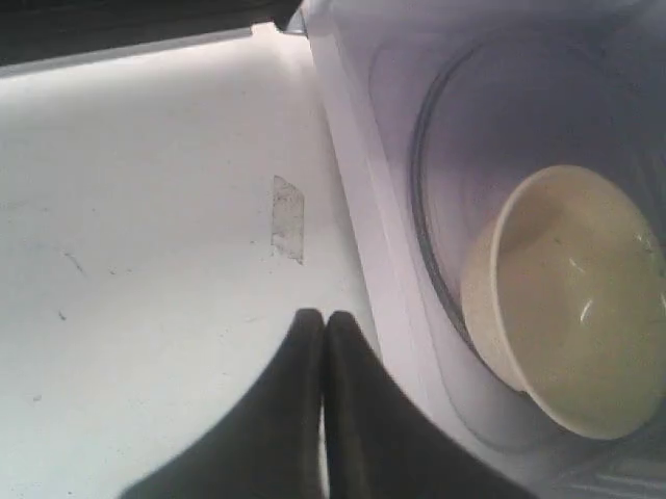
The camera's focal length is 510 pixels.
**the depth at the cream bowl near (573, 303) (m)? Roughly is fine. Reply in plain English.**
The camera sees the cream bowl near (573, 303) at a depth of 0.32 m.

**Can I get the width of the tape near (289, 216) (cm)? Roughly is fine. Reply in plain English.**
Width-wise, the tape near (289, 216) comes in at 2 cm.

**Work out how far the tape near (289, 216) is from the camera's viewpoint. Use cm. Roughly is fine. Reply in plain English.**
From the viewpoint of this photo, the tape near (289, 216) is 31 cm away.

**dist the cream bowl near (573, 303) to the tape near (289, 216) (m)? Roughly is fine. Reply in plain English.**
A straight line from the cream bowl near (573, 303) to the tape near (289, 216) would be 0.18 m long.

